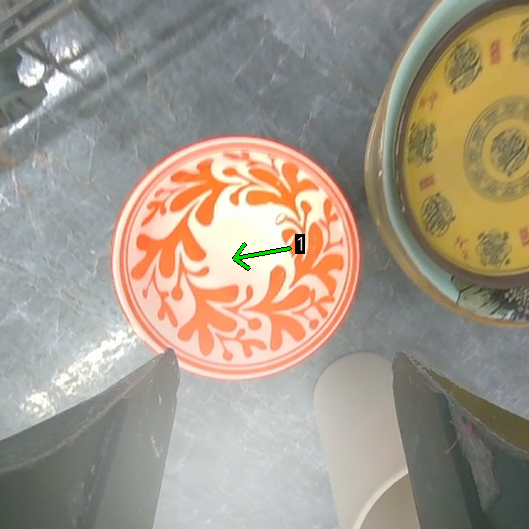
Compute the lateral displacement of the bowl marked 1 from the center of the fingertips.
Left 1.1 inches

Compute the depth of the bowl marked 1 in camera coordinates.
10.5 inches

